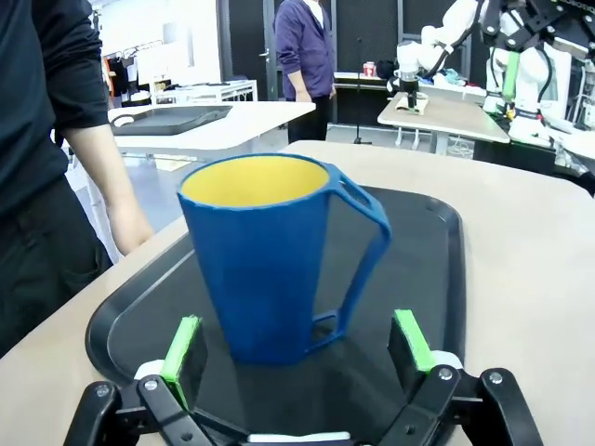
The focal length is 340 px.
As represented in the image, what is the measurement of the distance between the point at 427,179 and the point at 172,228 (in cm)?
36.9

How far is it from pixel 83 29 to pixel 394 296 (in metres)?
0.443

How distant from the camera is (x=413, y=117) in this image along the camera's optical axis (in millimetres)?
1468

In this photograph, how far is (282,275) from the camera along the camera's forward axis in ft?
0.528

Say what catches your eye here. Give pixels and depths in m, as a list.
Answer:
- blue mug (274,261): 0.154 m

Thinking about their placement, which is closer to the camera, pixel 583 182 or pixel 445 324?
pixel 445 324

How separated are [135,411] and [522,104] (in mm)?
1720

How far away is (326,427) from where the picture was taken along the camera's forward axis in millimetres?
165

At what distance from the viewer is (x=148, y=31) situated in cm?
438.4

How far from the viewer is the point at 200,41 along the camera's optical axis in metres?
4.591

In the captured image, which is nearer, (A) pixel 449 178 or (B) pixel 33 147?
(B) pixel 33 147

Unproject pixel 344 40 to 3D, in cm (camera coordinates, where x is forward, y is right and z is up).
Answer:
(402.8, 65.2, 254.8)

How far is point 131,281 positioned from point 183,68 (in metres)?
4.188

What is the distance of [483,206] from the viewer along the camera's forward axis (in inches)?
15.90

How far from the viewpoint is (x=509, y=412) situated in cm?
7.0

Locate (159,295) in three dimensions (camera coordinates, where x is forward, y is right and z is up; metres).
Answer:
(0.268, -0.117, -0.056)

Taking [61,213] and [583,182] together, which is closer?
[61,213]

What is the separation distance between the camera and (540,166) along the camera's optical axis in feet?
4.222
